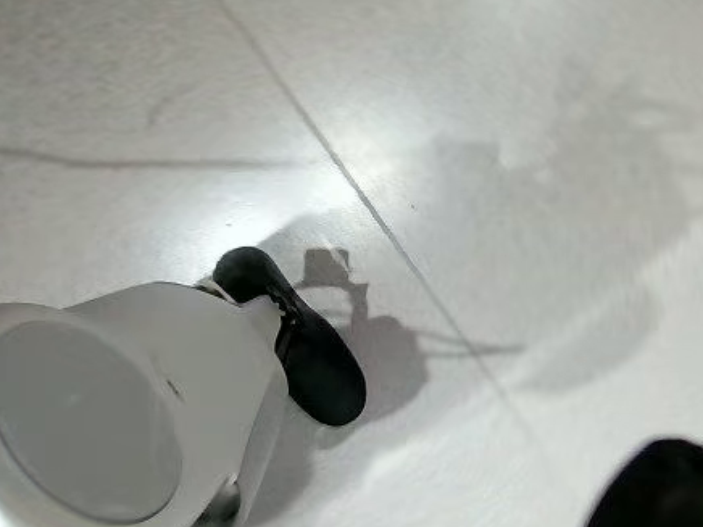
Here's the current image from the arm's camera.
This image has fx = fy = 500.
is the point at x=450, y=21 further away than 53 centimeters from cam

no

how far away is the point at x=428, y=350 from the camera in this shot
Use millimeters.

300 millimeters

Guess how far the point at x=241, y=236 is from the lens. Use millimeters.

300 millimeters

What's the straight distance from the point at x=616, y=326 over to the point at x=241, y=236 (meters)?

0.231 meters

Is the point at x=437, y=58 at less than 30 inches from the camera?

yes

